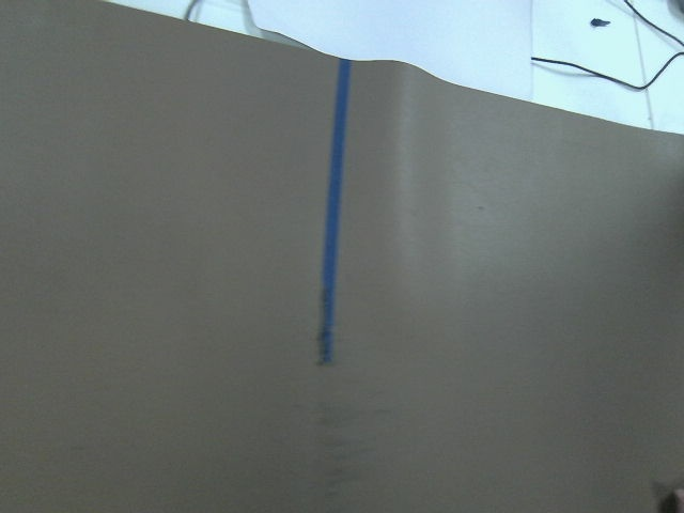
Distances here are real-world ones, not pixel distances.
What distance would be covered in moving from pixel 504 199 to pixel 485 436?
18.9 cm

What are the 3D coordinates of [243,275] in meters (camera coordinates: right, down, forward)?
(-0.069, 0.011, 0.347)

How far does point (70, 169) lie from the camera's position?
0.344 m

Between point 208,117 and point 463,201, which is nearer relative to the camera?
point 208,117

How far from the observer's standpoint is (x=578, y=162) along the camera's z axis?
1.451ft

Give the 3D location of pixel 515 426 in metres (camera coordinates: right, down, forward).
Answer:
(0.124, 0.120, 0.355)

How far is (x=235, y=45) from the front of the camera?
40.4 centimetres

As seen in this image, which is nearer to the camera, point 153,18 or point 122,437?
point 122,437

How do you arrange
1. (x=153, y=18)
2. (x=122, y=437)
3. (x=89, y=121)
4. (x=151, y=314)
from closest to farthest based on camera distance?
(x=122, y=437)
(x=151, y=314)
(x=89, y=121)
(x=153, y=18)

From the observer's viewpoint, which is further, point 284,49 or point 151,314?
point 284,49

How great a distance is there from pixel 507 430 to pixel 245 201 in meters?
0.249

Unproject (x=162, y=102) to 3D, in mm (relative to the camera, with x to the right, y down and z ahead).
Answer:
(-135, -119, 374)

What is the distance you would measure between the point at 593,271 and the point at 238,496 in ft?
1.051

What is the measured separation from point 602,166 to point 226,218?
0.335m

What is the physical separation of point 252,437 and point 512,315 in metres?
0.211

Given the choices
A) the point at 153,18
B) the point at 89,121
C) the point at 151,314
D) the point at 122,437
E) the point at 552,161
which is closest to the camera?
the point at 122,437

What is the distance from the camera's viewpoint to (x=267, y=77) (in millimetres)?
401

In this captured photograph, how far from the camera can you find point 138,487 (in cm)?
29.4

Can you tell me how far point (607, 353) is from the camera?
0.389 m

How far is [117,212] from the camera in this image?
1.121 feet

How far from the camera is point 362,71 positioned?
423mm

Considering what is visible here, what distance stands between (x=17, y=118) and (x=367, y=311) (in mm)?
281

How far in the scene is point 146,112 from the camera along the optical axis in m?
0.369
